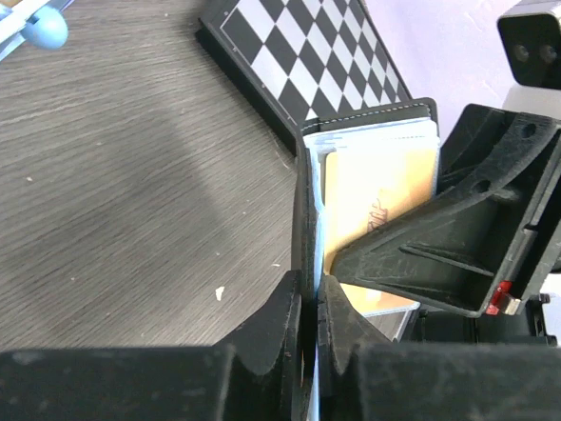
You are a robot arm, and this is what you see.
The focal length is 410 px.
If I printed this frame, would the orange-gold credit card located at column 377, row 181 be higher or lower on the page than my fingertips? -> Higher.
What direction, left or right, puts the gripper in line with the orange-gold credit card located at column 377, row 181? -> Right.
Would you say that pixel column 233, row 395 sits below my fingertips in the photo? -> Yes.
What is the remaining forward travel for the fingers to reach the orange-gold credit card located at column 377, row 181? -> 2.1 inches.
